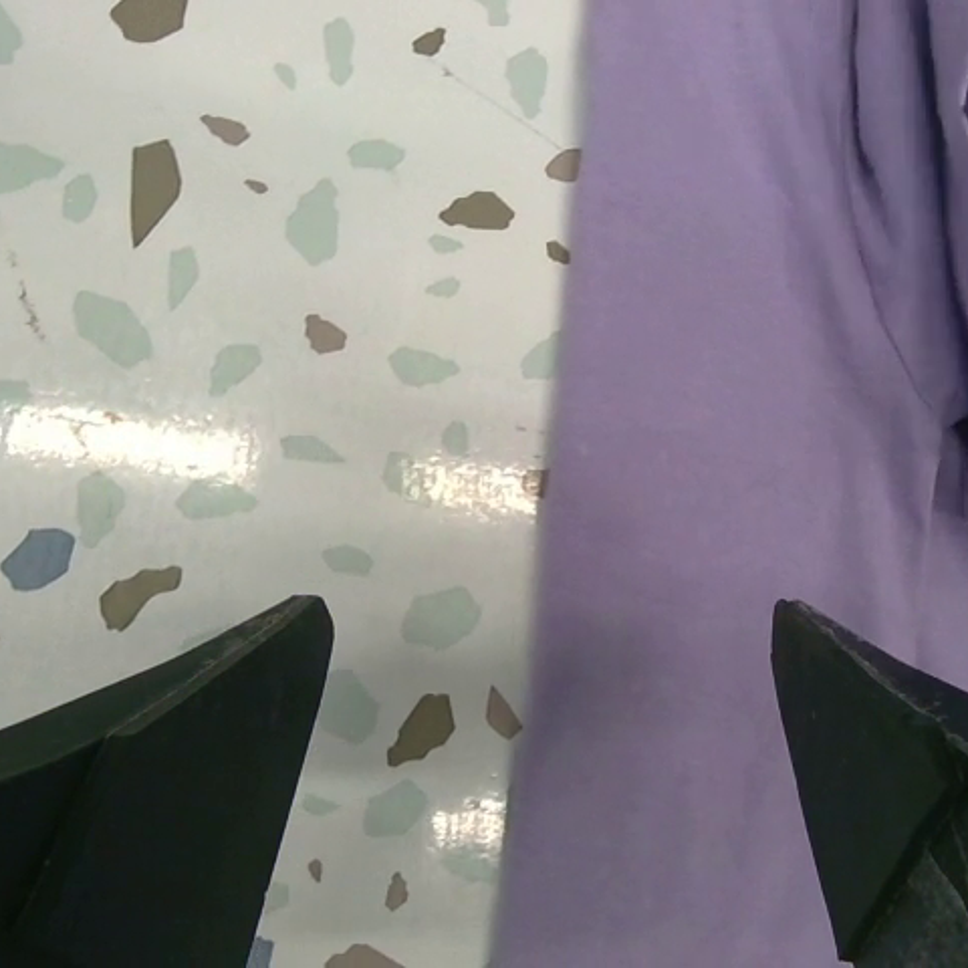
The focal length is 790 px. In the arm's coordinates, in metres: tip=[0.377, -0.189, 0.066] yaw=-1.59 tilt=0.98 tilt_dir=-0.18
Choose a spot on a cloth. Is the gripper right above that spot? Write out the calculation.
Cloth: at (854, 212)
Where the gripper would land: (507, 610)
Gap right in the picture ≈ 0.098 m
Gap up in the picture ≈ 0.114 m
Picture right, in the arm's axes = (cos(yaw), sin(yaw)) = (cos(-1.59), sin(-1.59)) = (-0.019, -1.000)
Picture up, in the arm's axes = (-sin(yaw), cos(yaw)) = (1.000, -0.019)
Move = gap right × picture right + gap up × picture up = 0.098 × (-0.019, -1.000) + 0.114 × (1.000, -0.019) = (0.112, -0.100) m
New position = tip + move = (0.377, -0.189) + (0.112, -0.100) = (0.489, -0.289) m
Distance to move = √(0.112² + (-0.100)²) = 0.150 m
Lined up (within 0.02 m)? 0.150 ≥ 0.02, so no
